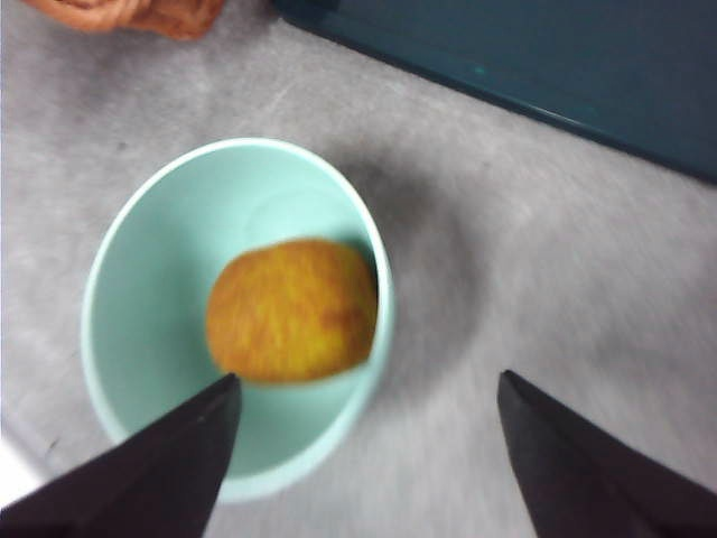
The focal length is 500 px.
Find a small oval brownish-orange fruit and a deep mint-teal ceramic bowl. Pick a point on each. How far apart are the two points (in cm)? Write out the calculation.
Small oval brownish-orange fruit: at (292, 303), depth ≈ 17.7 cm
Deep mint-teal ceramic bowl: at (240, 195), depth ≈ 21.1 cm
Difference in the image plane ≈ 5.0 cm
Depth difference = 21.1 − 17.7 = 3.4 cm
Distance = √(difference in the image plane² + depth difference²) = √(5.0² + 3.4²) = 6.0 cm
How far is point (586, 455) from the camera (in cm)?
8.2
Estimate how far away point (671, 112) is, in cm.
18.8
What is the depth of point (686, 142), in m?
0.183
